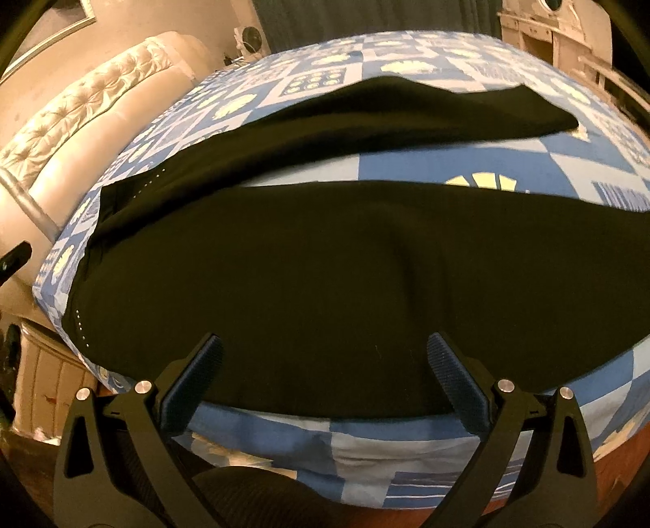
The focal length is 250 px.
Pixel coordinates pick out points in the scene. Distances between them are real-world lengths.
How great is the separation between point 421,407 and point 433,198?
0.145m

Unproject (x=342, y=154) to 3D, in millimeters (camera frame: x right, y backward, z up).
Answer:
(18, -247, 114)

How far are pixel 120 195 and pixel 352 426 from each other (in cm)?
54.4

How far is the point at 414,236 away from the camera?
159 millimetres

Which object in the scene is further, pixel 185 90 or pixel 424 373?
pixel 185 90

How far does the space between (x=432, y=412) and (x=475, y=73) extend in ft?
1.946

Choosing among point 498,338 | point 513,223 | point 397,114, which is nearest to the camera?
point 498,338

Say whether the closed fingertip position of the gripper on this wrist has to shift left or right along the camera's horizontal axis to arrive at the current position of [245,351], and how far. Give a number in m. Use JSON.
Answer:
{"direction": "left", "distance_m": 0.051}

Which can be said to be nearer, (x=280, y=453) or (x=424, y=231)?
(x=280, y=453)

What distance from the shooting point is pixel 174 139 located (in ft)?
1.762

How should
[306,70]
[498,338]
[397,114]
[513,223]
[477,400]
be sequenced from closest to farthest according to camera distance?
[477,400] < [498,338] < [513,223] < [397,114] < [306,70]

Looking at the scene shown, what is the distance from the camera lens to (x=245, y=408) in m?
0.128

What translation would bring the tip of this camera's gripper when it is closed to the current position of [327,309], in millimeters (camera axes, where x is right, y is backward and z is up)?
(0, -18, 9)

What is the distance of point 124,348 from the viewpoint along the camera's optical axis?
0.171 metres

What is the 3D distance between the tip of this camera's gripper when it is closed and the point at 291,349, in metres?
0.027

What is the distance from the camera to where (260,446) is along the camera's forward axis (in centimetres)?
12.3

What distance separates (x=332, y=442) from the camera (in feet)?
0.369

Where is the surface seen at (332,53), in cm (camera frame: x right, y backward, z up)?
(2.5, -68.1, 76.7)

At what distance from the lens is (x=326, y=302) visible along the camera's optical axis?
0.150 meters

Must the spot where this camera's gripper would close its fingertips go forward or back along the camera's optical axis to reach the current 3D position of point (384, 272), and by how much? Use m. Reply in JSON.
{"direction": "forward", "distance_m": 0.021}

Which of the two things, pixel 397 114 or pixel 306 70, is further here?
pixel 306 70

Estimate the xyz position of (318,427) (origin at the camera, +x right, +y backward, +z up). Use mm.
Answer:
(-4, -116, -91)

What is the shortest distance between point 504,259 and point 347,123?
0.711ft

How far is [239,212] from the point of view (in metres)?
0.226

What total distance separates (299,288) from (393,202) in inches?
3.75

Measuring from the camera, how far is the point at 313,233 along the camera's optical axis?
0.185 metres

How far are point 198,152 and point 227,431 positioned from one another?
40.2cm
